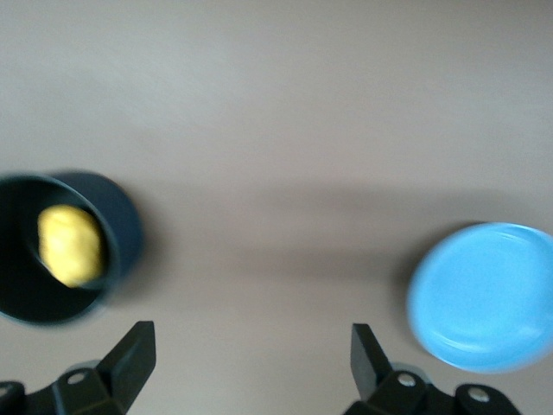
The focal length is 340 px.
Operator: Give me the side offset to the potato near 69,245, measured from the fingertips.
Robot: 224 mm left.
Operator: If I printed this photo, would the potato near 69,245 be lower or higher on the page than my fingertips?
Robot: Higher.
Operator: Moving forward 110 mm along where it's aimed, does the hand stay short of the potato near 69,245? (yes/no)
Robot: Yes.
